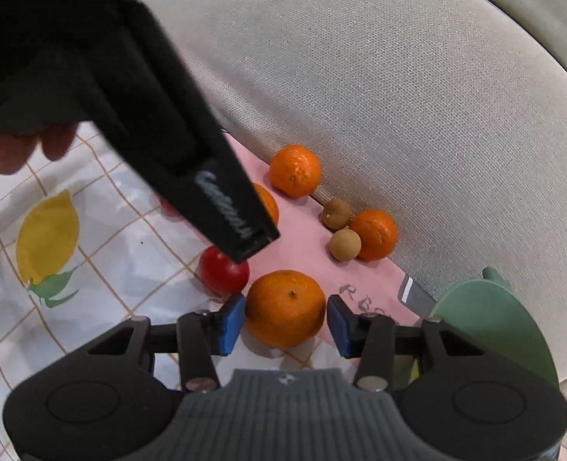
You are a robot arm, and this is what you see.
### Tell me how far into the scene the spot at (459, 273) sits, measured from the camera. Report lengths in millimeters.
230 mm

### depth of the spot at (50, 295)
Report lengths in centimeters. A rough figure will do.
13 cm

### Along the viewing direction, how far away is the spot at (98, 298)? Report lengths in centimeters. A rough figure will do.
14 cm

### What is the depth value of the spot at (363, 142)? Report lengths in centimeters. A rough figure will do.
23 cm

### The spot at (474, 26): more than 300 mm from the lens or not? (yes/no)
no

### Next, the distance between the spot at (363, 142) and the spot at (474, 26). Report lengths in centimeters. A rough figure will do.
16 cm

